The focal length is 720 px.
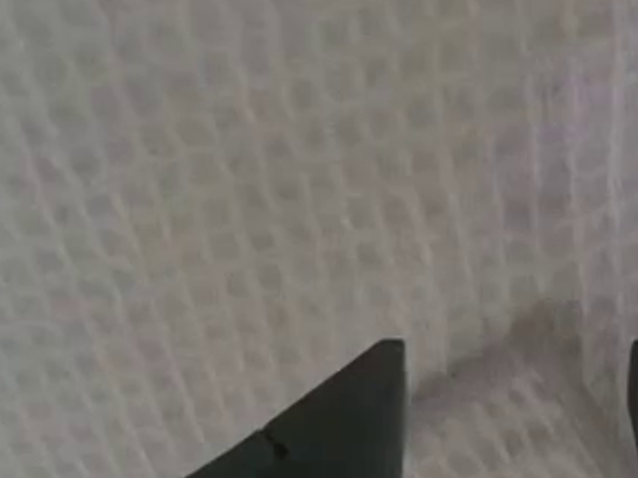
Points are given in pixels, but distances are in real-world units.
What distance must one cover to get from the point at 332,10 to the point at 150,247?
0.054 metres

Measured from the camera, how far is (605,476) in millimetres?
145

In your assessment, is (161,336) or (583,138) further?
(161,336)

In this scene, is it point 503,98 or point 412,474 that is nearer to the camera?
point 503,98

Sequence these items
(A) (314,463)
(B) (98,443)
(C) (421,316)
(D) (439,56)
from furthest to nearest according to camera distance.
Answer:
1. (B) (98,443)
2. (C) (421,316)
3. (D) (439,56)
4. (A) (314,463)

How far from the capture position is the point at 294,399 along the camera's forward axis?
147mm

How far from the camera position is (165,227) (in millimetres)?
135

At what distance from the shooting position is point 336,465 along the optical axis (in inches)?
2.73

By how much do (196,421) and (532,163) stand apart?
8.5 cm

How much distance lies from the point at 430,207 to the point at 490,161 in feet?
0.044

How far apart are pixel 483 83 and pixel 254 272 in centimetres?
5.4

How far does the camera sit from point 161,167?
130 millimetres

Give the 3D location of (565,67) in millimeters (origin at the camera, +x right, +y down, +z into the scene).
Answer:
(40, -28, 112)

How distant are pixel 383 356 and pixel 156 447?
0.077m

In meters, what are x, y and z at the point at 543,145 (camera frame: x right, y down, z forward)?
(0.038, -0.016, 0.118)

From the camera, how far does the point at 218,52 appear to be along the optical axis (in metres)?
0.121

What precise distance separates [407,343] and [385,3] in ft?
0.205

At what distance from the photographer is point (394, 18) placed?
0.114 m

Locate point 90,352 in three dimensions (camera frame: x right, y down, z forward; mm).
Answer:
(-43, 22, 149)

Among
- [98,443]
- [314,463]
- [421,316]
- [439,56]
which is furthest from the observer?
[98,443]

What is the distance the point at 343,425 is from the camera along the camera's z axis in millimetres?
77

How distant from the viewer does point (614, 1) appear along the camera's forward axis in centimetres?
10.7

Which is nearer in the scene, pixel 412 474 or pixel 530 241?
pixel 530 241
